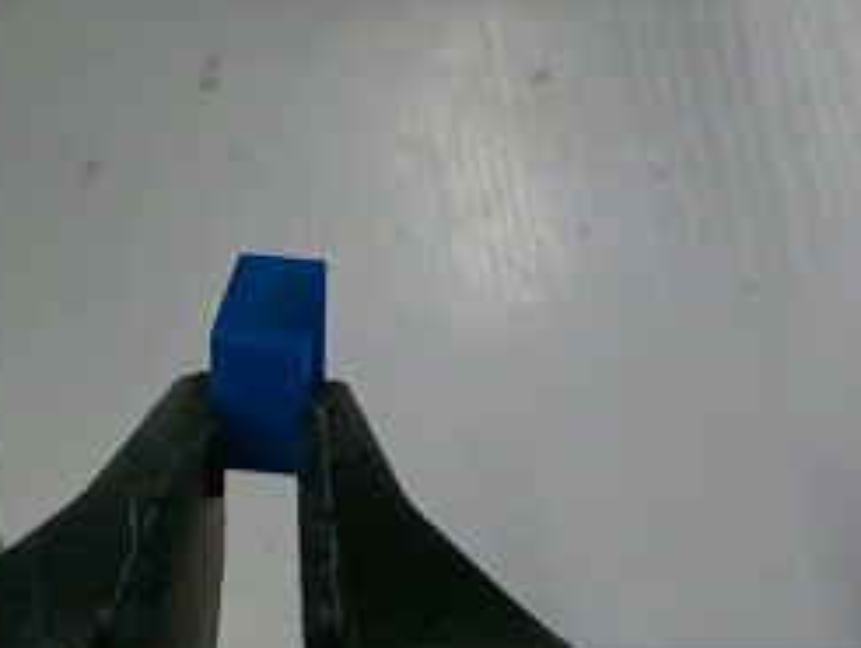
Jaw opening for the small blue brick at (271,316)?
1.1 cm
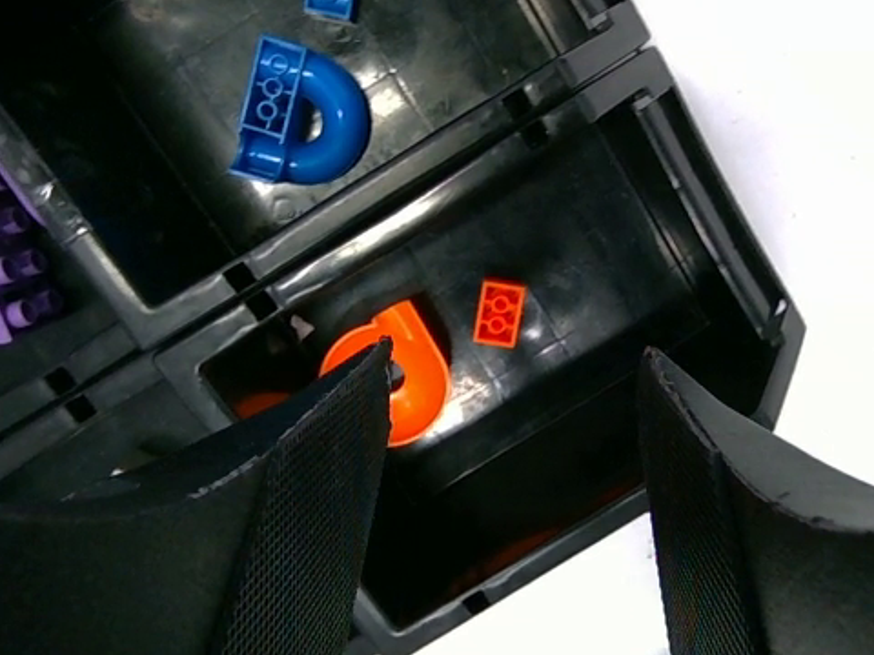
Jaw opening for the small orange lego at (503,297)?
1.7 cm
